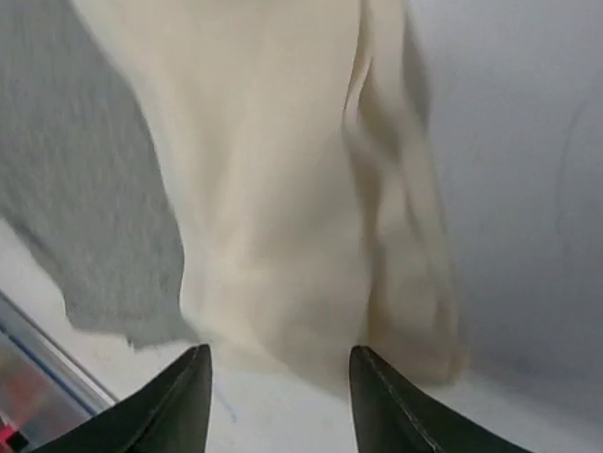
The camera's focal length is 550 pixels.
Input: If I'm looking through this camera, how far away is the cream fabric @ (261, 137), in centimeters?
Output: 13.8 cm
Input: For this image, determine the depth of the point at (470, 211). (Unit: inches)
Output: 4.5 in
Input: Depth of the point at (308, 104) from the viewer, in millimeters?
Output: 123 mm
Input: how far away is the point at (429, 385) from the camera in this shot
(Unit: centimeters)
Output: 15.5 cm
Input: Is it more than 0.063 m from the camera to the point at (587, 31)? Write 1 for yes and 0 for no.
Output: 1
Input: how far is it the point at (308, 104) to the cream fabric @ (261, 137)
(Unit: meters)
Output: 0.019 m
